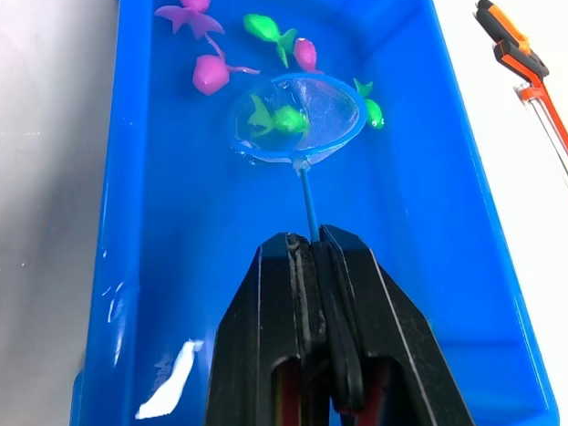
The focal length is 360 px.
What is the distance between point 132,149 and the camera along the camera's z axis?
0.107 metres

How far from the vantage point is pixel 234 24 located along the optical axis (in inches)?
8.52

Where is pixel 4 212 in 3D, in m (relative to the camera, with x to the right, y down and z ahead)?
(-0.112, 0.000, 0.141)

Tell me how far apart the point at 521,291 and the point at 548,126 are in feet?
1.524

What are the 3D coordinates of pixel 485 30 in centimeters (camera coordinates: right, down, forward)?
(30.5, -27.6, 52.9)

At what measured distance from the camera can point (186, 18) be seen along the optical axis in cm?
19.1

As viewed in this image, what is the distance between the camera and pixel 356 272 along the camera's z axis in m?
0.068

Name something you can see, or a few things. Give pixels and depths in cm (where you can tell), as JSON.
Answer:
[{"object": "net", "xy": [299, 117]}, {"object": "green fish", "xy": [277, 118], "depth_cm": 18.8}]

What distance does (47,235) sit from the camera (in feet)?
0.478

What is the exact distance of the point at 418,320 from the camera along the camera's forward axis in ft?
0.201

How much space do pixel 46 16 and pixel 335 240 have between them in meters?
0.189

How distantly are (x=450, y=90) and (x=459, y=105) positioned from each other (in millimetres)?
11

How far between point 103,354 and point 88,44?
0.525 ft

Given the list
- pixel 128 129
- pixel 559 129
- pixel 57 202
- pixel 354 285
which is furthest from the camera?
pixel 559 129

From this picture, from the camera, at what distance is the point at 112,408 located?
0.085 m

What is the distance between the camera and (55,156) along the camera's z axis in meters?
0.156

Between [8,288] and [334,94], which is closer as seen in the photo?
[8,288]

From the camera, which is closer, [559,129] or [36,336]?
[36,336]
